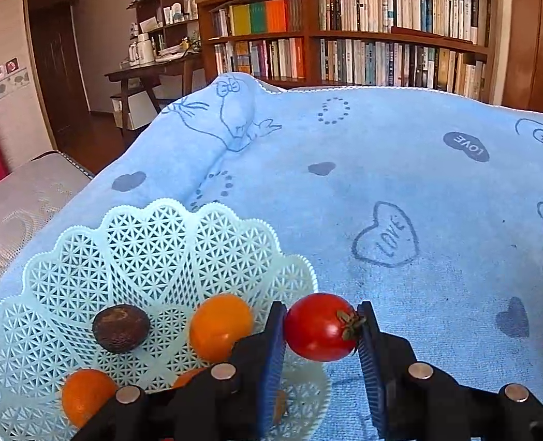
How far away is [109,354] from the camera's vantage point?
7.40 inches

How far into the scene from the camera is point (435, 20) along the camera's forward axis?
0.93 metres

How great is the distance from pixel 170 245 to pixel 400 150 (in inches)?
11.51

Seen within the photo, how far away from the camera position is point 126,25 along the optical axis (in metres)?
2.72

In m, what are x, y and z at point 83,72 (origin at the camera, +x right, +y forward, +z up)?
(-3.199, 4.177, 2.423)

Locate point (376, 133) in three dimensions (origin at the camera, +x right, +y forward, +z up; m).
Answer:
(0.140, 0.409, 0.122)

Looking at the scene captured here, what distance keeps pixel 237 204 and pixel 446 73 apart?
113.9 centimetres

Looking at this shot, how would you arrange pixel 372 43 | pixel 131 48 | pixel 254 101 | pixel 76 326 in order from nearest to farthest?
1. pixel 76 326
2. pixel 254 101
3. pixel 372 43
4. pixel 131 48

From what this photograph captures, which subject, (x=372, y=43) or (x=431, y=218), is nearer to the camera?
(x=431, y=218)

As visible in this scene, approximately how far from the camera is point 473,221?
0.26m

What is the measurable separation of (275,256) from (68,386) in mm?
153

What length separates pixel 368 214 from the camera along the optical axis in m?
0.28

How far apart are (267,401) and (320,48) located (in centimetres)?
155.3

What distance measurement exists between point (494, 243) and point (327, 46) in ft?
4.50

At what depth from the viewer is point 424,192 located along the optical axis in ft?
0.98

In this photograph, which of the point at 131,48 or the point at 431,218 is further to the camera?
the point at 131,48

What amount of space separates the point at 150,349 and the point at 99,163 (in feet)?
9.08

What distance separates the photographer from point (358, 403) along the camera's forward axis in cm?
15.4

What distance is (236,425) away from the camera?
63 mm

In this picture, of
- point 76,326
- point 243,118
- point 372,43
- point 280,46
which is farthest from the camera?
point 280,46

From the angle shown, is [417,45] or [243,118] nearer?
[243,118]

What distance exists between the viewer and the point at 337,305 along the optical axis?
108 mm

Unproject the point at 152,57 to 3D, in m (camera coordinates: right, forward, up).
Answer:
(-0.950, 2.094, 1.238)
